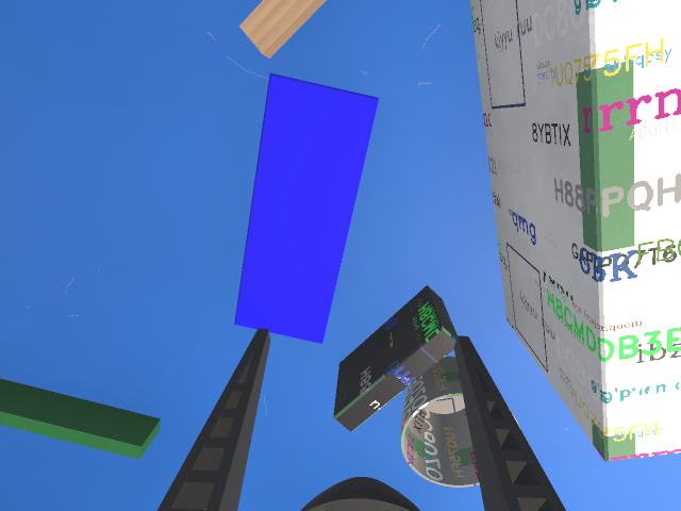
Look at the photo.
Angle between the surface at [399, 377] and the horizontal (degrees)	0
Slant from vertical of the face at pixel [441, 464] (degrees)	8
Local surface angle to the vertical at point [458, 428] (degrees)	15
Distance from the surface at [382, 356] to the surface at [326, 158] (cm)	9.9
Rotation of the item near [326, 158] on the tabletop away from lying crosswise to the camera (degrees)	78
